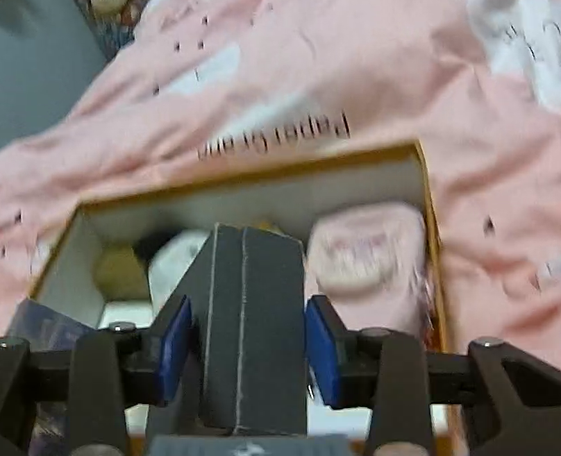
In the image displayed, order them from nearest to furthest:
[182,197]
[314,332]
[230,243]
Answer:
[314,332] < [230,243] < [182,197]

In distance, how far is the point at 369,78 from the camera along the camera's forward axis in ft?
1.683

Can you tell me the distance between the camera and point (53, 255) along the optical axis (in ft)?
1.334

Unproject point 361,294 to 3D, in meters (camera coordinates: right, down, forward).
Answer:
(0.056, 0.047, 0.358)

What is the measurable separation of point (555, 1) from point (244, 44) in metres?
0.420

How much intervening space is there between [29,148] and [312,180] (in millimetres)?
502

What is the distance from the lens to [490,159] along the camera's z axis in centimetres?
43.2

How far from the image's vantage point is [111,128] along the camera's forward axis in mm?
641

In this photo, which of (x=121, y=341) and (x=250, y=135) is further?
(x=250, y=135)

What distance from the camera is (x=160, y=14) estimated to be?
970 mm

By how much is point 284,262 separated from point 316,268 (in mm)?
243

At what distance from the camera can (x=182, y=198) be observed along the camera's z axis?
1.395 feet

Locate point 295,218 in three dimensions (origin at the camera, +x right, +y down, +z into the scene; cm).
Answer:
(1.2, -0.7, 42.6)

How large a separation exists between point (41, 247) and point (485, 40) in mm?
564

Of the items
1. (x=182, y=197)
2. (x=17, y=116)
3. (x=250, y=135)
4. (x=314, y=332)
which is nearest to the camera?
(x=314, y=332)

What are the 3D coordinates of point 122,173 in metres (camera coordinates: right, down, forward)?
(-0.193, -0.066, 0.614)

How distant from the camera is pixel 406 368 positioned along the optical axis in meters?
0.086

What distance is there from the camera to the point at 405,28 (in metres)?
0.511

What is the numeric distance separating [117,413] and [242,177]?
1.116ft

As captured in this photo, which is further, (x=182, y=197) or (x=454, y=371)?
(x=182, y=197)

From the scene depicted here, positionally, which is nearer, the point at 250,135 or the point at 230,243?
the point at 230,243

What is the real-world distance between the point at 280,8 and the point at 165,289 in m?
0.457

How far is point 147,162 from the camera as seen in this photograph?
61.7 cm
